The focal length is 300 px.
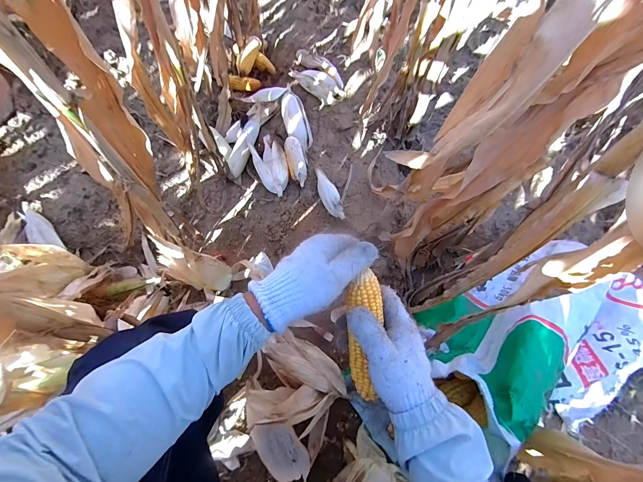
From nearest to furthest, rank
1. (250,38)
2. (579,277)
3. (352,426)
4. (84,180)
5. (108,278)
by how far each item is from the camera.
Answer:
1. (579,277)
2. (352,426)
3. (108,278)
4. (84,180)
5. (250,38)

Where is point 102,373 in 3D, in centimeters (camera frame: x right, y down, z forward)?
(-19.7, 11.8, 26.7)

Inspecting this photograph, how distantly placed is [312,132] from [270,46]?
27.16 inches

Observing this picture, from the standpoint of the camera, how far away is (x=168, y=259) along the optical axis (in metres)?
0.73

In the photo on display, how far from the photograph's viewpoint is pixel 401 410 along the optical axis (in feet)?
1.00

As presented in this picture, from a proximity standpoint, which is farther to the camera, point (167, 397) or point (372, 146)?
point (372, 146)

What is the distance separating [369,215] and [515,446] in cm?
69.9

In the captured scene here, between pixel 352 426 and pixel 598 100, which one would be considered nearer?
pixel 598 100

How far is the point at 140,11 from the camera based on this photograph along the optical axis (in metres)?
0.52

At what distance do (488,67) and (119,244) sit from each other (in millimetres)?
955

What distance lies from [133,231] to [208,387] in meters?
0.72

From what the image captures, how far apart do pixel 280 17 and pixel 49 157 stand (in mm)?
1149

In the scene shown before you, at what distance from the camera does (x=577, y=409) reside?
2.492ft

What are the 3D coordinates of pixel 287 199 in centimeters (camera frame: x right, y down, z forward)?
(-10.7, -13.0, 94.1)

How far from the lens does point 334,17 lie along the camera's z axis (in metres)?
1.43

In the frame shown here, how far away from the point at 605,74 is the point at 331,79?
0.93 meters

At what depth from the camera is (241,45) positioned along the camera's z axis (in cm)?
118.0

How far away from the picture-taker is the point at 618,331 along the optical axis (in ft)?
2.19

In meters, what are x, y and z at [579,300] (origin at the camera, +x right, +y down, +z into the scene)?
(0.536, 0.124, 0.621)

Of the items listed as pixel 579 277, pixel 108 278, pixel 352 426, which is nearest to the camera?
pixel 579 277

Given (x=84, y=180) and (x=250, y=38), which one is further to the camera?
(x=250, y=38)

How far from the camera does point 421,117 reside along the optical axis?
0.98 metres

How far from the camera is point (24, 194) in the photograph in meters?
0.86
